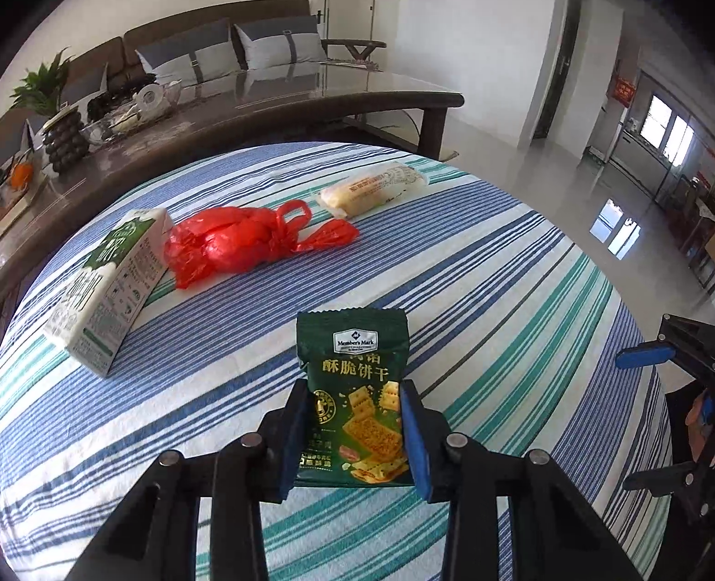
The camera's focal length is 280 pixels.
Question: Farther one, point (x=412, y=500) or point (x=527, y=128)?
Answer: point (x=527, y=128)

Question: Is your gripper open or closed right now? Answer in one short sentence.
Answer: My gripper is partly open, with its fingers on either side of a packet.

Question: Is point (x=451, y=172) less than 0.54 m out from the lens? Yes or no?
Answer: yes

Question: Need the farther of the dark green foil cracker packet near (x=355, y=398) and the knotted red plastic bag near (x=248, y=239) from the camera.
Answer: the knotted red plastic bag

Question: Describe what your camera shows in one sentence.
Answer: A table with a striped cloth holds a dark green cracker packet between two gripper fingers, with a red plastic bag, a white and green carton and a pale wrapped item behind it, in a room with a long dark table and a sofa.

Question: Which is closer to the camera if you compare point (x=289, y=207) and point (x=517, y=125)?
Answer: point (x=289, y=207)

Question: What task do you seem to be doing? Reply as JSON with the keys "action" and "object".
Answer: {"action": "grasp", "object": "dark green cracker packet"}

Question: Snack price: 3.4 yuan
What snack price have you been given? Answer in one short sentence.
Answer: The snack price is 3.4 yuan.

